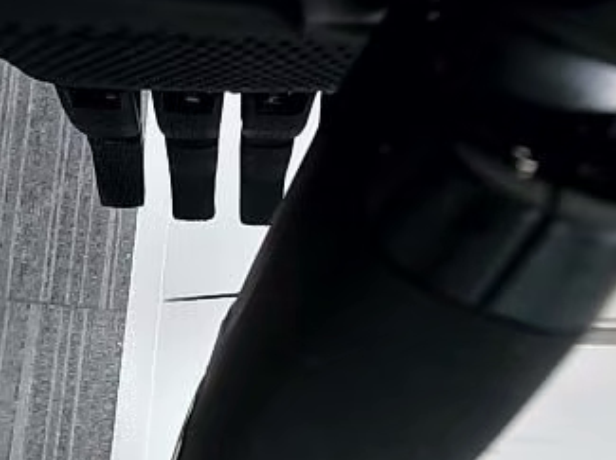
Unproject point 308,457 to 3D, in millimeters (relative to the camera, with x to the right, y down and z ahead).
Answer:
(0, 24, 59)

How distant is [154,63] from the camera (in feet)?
0.25

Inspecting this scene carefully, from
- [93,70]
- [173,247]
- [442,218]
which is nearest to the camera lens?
[442,218]

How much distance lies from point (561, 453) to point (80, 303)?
530 millimetres

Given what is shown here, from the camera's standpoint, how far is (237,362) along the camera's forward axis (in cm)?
5.9

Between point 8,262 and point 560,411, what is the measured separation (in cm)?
55.2

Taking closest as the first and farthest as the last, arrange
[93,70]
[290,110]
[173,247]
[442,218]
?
[442,218], [93,70], [290,110], [173,247]

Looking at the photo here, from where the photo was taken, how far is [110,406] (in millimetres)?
632

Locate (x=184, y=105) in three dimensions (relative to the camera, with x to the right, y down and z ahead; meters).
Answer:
(-0.026, -0.026, 0.116)

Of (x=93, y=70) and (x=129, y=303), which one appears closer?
(x=93, y=70)

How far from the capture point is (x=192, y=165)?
15.2cm

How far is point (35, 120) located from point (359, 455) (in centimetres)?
66.8

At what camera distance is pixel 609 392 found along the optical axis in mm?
240

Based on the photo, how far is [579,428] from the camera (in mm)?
246

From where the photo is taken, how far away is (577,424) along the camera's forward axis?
24.7 cm

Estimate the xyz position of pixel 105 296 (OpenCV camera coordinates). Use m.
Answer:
(-0.243, 0.079, 0.646)

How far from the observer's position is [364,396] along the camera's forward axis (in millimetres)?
54

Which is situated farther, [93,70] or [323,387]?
[93,70]

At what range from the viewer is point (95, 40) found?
6.6 cm

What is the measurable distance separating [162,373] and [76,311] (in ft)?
0.48

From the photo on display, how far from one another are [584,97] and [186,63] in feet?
0.15

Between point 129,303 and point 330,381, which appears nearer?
point 330,381

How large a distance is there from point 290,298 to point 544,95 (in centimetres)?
2.7
